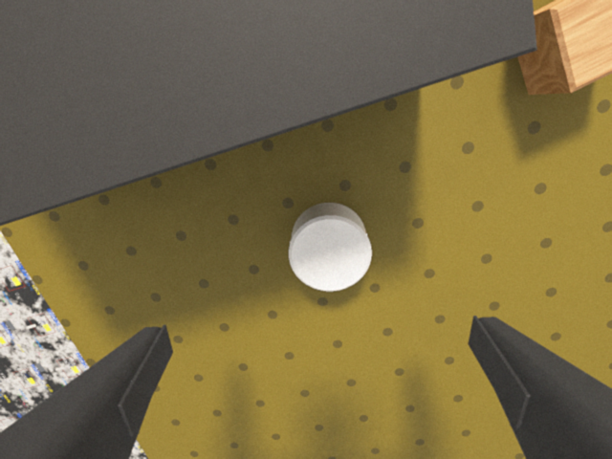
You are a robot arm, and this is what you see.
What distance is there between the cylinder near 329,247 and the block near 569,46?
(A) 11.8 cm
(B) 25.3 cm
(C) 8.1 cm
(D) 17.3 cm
(A) 11.8 cm
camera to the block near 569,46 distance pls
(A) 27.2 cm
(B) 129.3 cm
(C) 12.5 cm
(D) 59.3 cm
(C) 12.5 cm
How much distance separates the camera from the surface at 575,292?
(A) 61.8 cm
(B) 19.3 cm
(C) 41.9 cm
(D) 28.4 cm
(B) 19.3 cm
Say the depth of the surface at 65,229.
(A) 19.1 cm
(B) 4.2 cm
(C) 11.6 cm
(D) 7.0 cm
(A) 19.1 cm
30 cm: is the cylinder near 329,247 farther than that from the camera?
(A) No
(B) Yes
(A) No
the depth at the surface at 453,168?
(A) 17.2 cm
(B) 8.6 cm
(A) 17.2 cm
